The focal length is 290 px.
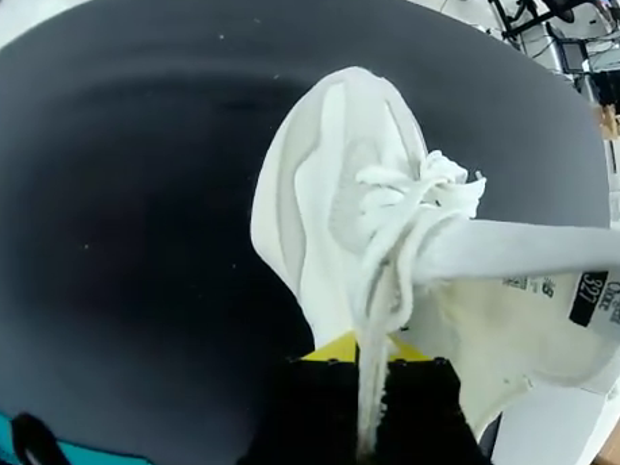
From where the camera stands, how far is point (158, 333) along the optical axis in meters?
0.17

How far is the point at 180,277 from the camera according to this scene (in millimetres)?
173

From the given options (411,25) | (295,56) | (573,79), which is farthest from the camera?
(573,79)

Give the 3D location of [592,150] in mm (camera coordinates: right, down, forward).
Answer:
(505, -155, 309)

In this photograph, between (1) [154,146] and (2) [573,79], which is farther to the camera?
(2) [573,79]

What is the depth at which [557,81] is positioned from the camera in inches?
10.92

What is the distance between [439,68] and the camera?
21.6 centimetres

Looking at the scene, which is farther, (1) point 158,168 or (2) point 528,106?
(2) point 528,106

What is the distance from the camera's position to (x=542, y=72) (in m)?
0.27

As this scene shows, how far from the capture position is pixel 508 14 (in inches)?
46.29

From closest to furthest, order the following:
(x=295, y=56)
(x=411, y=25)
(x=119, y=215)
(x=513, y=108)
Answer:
(x=119, y=215)
(x=295, y=56)
(x=411, y=25)
(x=513, y=108)

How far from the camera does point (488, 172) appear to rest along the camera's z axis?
9.17 inches

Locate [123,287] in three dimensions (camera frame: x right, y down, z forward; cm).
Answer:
(-13.1, 3.7, 16.3)

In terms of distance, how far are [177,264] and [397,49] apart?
0.801 ft

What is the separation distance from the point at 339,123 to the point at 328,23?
0.419ft

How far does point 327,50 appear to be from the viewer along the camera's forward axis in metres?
0.19

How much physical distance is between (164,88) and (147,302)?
5.70 inches

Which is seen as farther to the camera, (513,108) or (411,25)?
(513,108)

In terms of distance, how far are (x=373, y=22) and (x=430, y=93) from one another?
8.5cm

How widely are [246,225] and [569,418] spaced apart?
0.37 metres

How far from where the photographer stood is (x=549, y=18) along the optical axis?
33.46 inches

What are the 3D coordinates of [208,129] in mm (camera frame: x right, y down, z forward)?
(-70, -68, 174)

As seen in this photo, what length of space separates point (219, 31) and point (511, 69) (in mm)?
329
